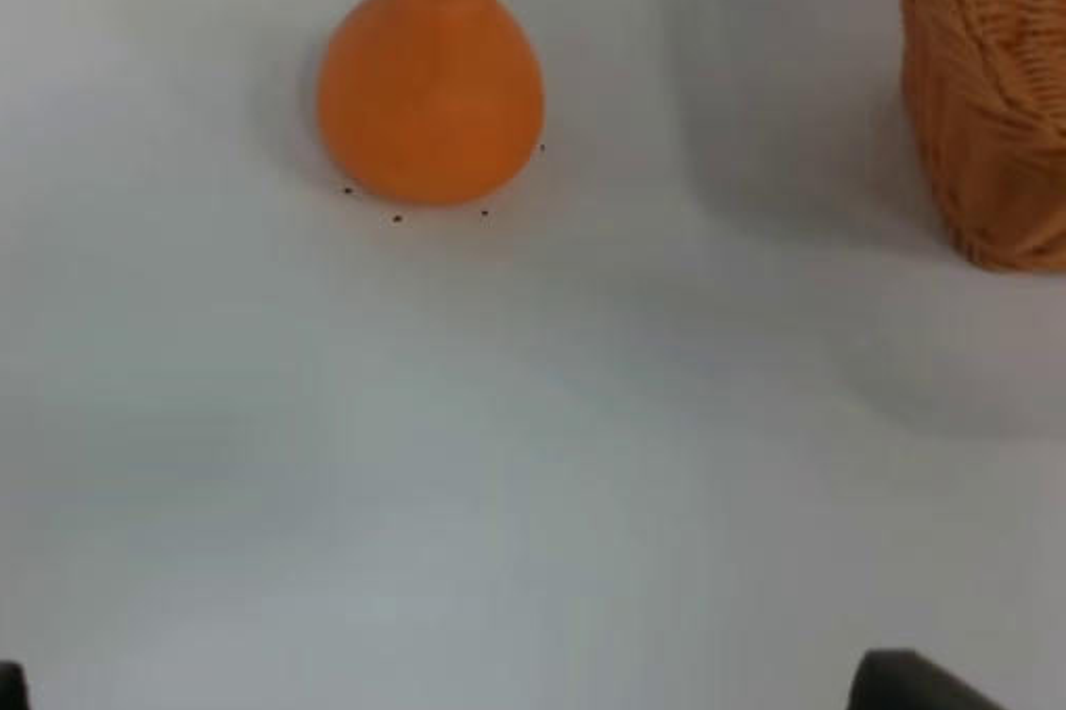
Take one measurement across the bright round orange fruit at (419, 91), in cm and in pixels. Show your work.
Real size ≈ 8.3 cm
Endpoints: (327, 150), (522, 27)
Size in pixels = √((522 - 327)² + (150 - 27)²) = 231 px
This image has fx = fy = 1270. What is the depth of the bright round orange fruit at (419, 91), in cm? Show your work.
Distance from the camera = focal length · real size / size in pixels = 1270 · 8.3 / 231 = 45.6 cm
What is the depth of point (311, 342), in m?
0.452
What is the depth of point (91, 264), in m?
0.468
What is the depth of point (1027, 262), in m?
0.464
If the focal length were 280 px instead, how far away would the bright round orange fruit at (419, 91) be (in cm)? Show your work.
Distance from the camera = focal length · real size / size in pixels = 280 · 8.3 / 231 = 10.1 cm
